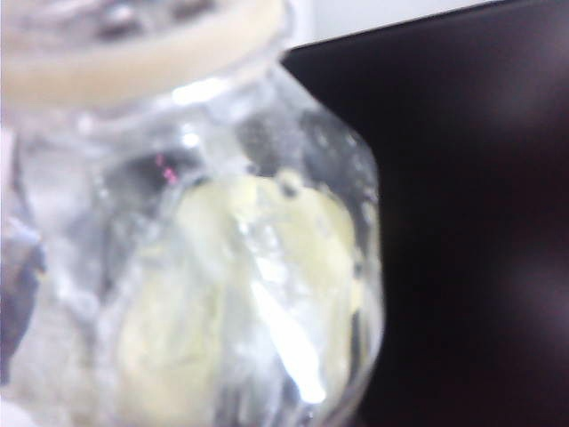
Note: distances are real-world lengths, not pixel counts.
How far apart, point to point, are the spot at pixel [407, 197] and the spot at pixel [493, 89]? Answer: 0.067 m
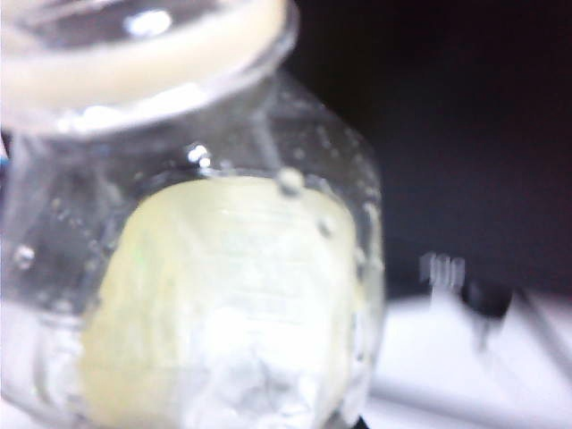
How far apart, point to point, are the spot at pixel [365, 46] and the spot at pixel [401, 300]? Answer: 0.205 m
